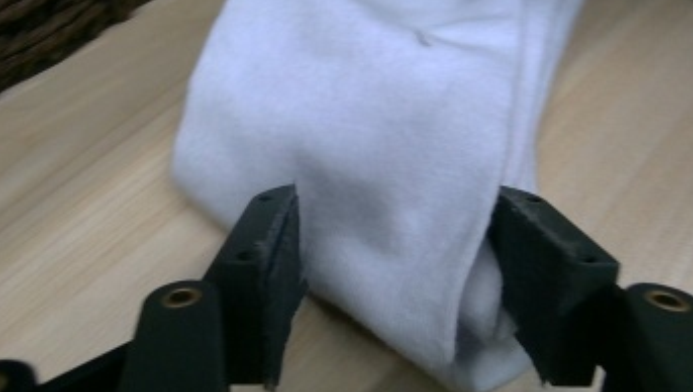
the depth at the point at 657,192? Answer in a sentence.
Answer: It's about 12.1 cm away.
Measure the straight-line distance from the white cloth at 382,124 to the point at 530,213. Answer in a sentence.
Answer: It comes to 3.3 cm.
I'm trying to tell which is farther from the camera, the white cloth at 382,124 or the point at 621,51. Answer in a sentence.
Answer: The point at 621,51 is farther.
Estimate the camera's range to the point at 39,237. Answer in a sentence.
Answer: The point at 39,237 sits about 11.8 cm away.
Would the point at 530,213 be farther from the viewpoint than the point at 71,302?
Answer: no
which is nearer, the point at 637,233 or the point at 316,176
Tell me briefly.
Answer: The point at 316,176, it seems.
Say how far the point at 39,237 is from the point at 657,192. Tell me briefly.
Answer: ~17.0 cm
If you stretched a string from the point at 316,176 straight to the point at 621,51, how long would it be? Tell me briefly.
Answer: Around 12.2 cm, point to point.
